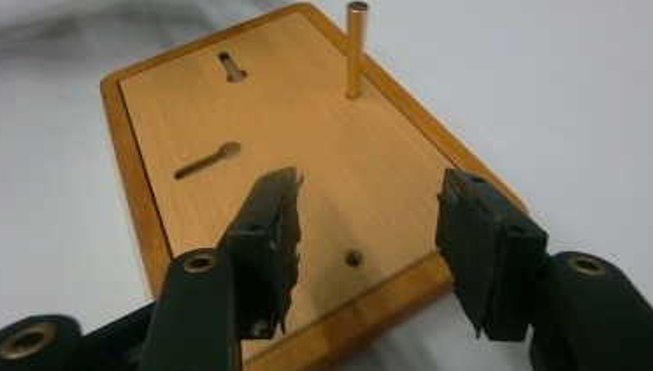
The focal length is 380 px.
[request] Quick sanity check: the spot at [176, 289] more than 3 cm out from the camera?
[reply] yes
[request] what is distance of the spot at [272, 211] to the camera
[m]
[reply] 0.076 m
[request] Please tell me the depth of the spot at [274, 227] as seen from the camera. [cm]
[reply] 7.5 cm
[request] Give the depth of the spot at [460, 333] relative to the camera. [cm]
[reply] 12.5 cm
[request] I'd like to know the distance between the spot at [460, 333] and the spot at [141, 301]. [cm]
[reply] 11.5 cm
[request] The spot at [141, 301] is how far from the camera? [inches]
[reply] 5.6 in
